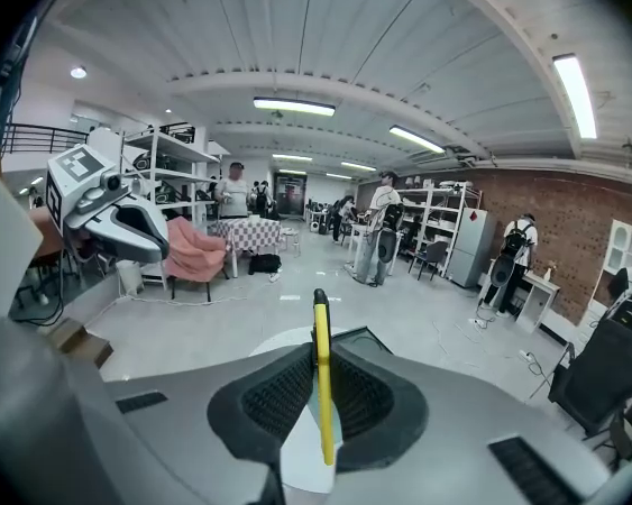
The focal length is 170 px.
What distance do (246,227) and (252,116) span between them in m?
3.009

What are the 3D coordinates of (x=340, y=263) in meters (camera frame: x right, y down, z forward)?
(0.526, 0.227, 3.564)

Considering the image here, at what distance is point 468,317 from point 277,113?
4474mm

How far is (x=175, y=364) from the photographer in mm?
950

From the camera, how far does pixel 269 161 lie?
599.3 cm

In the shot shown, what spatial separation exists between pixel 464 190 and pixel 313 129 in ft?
12.428

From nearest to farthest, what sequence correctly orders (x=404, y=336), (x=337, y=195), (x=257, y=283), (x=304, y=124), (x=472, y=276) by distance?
(x=404, y=336) < (x=257, y=283) < (x=472, y=276) < (x=304, y=124) < (x=337, y=195)

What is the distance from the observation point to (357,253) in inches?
113.84

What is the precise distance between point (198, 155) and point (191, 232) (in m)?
1.740

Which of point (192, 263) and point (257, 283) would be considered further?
point (257, 283)

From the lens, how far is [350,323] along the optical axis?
1.709 m

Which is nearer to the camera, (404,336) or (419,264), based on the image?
(404,336)

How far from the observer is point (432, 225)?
3667 mm

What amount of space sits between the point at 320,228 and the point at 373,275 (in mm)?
3832

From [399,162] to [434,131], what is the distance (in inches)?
85.77

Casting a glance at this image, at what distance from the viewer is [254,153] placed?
5.506m

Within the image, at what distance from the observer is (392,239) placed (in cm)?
235.7

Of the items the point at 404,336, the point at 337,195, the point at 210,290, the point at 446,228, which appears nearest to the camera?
the point at 404,336

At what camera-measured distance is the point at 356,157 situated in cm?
546.3

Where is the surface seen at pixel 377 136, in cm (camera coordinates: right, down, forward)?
(152.9, -295.4, 370.1)

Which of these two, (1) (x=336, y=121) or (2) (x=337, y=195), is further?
(2) (x=337, y=195)

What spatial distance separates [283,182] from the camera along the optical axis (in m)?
5.894

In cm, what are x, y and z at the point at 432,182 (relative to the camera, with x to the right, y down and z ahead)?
(297.7, -184.8, 369.1)
